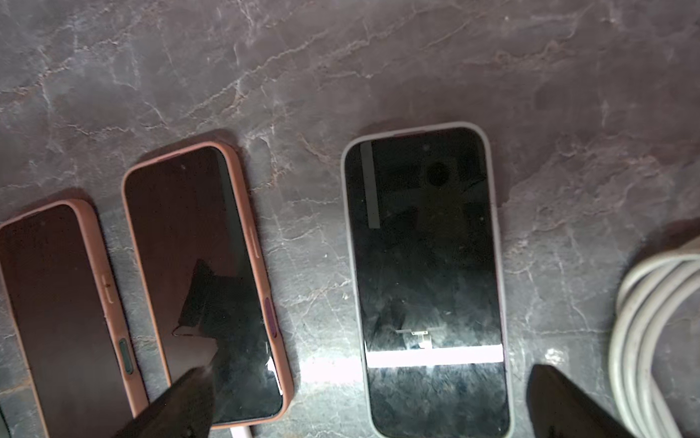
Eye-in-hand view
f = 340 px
camera distance difference point <15, 265> vs point <509, 388> (centimeters) = 6.3
estimated depth of point <25, 393> (centimeters) = 25.2
point <42, 138> depth (from camera) (centimeters) = 23.0
point <15, 265>–point <42, 138> distance (centimeters) = 7.9
measured distance point <424, 394> to point <509, 388> (centimeters) = 4.2
estimated depth of point <424, 394> (centimeters) = 18.0
